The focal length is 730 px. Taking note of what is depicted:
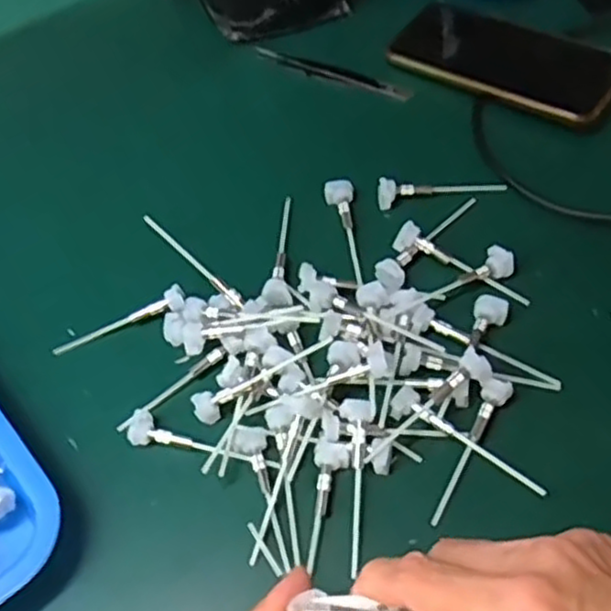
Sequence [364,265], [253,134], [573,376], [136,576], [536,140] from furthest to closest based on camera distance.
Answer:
[253,134] > [536,140] > [364,265] > [573,376] > [136,576]

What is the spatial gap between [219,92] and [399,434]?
32.6cm

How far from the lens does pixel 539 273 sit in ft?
1.48

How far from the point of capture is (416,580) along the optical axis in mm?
254

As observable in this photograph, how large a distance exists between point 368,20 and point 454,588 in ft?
1.54

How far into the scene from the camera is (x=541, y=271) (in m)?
0.45

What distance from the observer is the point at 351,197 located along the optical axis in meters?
0.49

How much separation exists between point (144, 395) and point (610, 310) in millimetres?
279

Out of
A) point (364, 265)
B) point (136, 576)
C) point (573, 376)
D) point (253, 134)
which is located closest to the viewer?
point (136, 576)

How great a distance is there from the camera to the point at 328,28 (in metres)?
0.59

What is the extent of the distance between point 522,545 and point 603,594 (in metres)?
0.03

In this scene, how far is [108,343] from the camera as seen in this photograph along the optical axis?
44.3cm

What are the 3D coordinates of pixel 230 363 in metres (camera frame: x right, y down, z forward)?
(-0.043, 0.033, 0.417)

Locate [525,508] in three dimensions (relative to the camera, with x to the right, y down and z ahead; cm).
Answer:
(11.2, 10.4, 37.0)

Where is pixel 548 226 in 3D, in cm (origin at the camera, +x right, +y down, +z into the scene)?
(15.5, -5.0, 46.7)

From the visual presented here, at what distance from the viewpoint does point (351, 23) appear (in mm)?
589

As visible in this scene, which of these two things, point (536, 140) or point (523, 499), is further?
point (536, 140)

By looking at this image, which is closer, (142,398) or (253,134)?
(142,398)

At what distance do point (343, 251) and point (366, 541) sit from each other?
0.18m

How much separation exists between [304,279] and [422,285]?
0.240ft

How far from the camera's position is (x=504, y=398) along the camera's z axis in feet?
1.29

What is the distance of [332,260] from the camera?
462 mm

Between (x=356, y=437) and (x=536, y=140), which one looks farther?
(x=536, y=140)
